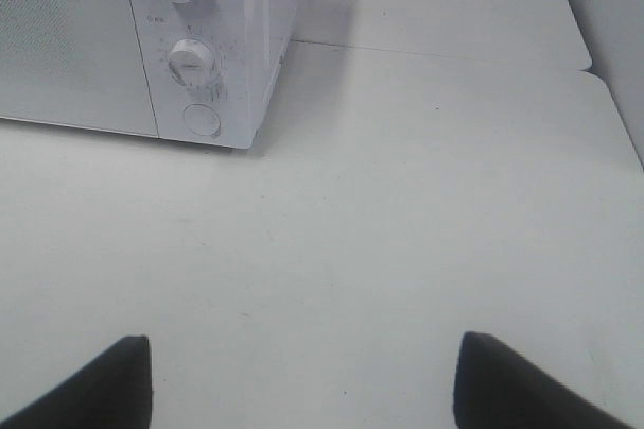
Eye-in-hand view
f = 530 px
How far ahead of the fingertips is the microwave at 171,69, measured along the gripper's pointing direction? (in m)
I'd say 0.366 m.
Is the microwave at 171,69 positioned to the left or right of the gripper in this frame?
Left, that's it.
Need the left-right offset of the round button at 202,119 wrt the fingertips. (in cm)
Roughly 8.8 cm left for the round button at 202,119.
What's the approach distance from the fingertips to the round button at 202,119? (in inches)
Around 16.0 in forward.
